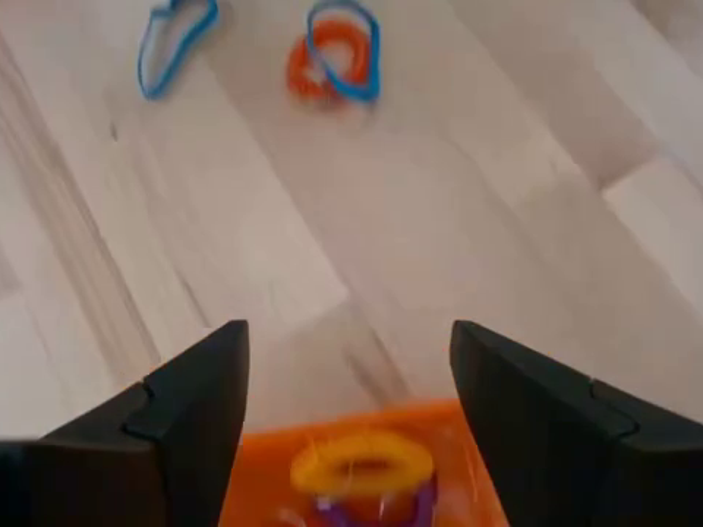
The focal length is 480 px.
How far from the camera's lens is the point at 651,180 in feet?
0.896

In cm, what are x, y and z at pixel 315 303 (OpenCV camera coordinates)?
(-1.9, 2.0, 24.0)

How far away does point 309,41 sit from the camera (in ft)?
0.888

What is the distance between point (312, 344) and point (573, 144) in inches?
7.15

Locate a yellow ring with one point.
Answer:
(361, 469)

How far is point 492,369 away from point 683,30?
12.31 inches

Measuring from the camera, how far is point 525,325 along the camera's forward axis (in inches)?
9.79

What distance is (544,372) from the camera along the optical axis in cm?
8.0

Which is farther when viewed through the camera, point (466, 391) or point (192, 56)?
point (192, 56)

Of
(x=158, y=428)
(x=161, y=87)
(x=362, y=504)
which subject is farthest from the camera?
(x=161, y=87)

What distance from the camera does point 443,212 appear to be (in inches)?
10.14

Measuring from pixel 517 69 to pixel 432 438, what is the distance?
209 millimetres

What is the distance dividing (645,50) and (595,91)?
43 millimetres

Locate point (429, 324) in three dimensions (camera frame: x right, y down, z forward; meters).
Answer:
(0.039, 0.030, 0.243)

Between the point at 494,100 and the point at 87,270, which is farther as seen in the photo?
the point at 494,100

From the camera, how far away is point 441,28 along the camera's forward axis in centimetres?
28.4

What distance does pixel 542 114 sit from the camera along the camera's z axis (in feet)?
0.904

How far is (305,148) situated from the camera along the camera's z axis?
0.848 ft
